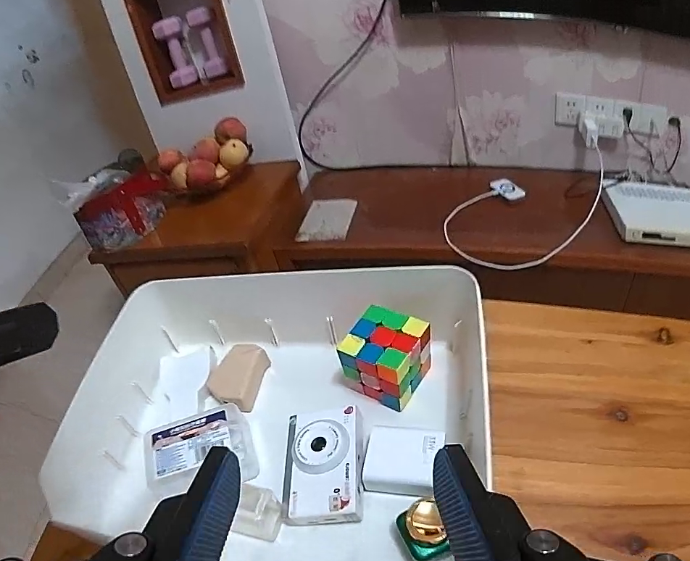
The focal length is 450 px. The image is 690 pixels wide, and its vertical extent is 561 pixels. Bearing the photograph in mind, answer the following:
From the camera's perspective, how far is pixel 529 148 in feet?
3.797

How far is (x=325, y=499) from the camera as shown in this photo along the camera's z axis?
27.9 centimetres

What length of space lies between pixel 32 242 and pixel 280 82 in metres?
1.552

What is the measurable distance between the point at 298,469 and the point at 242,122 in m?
1.080

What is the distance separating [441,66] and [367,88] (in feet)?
0.693

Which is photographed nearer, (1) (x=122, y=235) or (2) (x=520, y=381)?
(2) (x=520, y=381)

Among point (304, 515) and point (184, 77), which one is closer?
point (304, 515)

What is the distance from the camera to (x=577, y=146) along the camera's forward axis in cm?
110.4

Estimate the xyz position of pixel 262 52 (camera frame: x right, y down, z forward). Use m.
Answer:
(-0.208, -0.596, 1.038)

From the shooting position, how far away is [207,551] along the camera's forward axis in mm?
82

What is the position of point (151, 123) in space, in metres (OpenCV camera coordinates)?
(-0.579, -0.492, 1.213)

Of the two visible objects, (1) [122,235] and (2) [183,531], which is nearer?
(2) [183,531]

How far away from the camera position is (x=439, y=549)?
242mm

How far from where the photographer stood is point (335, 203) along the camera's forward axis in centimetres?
120.0

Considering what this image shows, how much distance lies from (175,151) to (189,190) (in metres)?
0.144

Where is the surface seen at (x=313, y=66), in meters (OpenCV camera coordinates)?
(-0.084, -0.597, 1.138)

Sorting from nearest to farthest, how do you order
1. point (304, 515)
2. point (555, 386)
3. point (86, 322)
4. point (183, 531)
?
point (183, 531), point (304, 515), point (555, 386), point (86, 322)

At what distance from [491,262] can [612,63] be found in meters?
0.663

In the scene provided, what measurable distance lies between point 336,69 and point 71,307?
1.503 metres

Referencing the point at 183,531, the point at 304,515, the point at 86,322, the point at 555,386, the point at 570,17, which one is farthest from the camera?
the point at 86,322

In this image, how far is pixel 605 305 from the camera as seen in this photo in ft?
3.105

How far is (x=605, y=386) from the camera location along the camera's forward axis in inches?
13.16

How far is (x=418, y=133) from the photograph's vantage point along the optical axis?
1.213m
